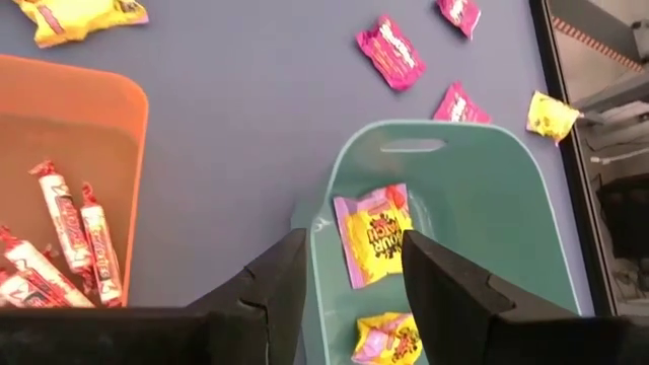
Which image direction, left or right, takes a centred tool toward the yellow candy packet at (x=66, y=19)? Left
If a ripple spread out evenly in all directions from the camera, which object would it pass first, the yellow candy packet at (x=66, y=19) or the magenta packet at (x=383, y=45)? The yellow candy packet
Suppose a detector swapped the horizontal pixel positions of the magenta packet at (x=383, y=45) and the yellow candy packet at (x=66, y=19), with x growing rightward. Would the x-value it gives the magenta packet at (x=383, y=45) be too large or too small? Too small
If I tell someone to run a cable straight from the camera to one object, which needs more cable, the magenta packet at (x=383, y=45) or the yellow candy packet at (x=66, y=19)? The magenta packet
